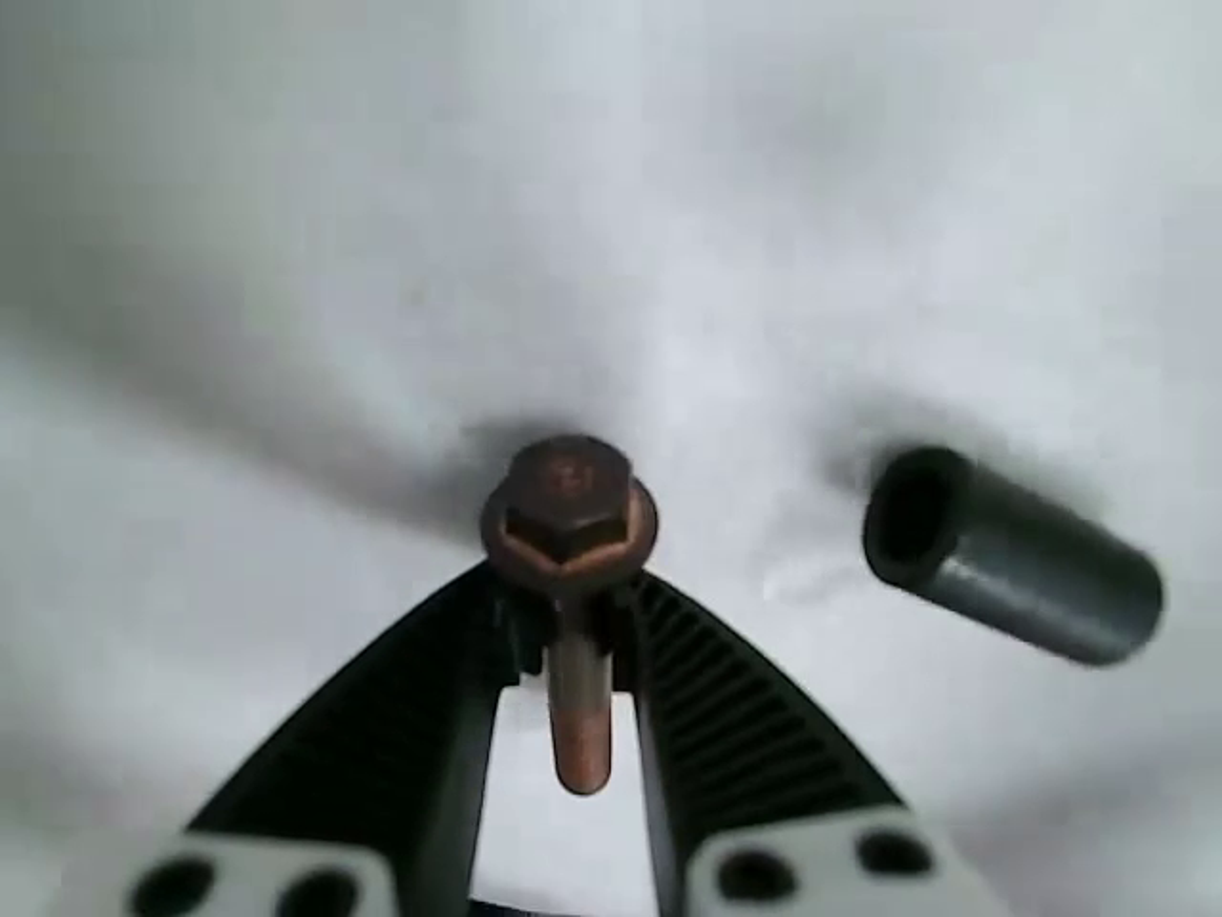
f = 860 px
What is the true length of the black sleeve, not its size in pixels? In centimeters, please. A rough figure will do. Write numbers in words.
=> Five centimetres
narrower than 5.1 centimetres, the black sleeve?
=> Yes
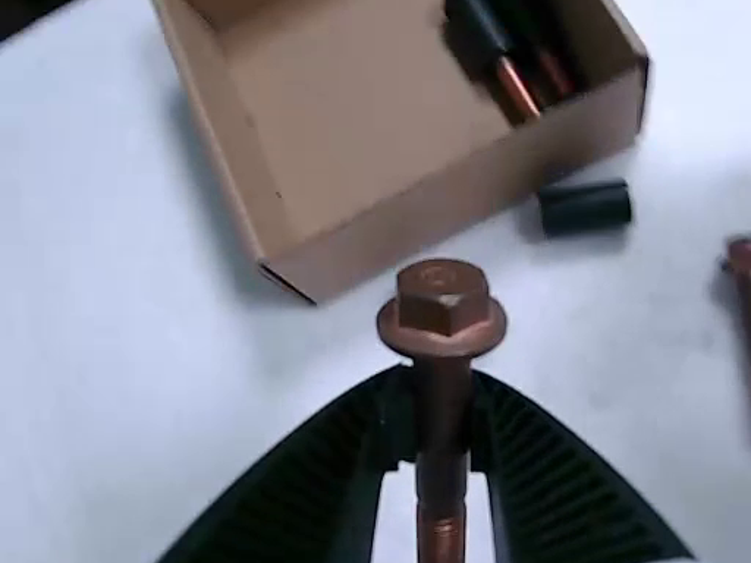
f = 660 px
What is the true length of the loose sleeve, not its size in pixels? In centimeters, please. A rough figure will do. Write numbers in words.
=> Four centimetres
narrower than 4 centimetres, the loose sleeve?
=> Yes
